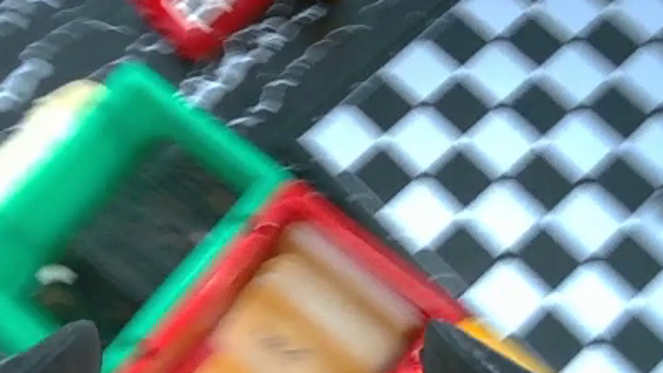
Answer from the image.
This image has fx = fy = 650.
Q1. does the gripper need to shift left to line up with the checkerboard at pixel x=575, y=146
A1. No.

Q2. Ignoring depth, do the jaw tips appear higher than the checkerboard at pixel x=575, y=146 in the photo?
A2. No.

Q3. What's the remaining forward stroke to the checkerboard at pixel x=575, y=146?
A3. Roughly 241 mm.

